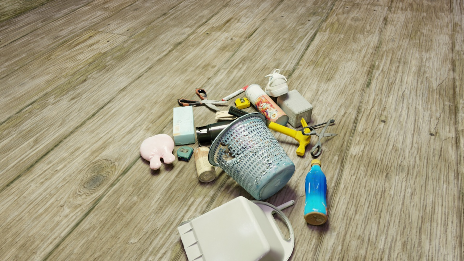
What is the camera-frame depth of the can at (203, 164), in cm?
109.1
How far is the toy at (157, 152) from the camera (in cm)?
115.2
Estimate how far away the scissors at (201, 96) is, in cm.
139.1
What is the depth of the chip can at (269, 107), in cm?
128.6
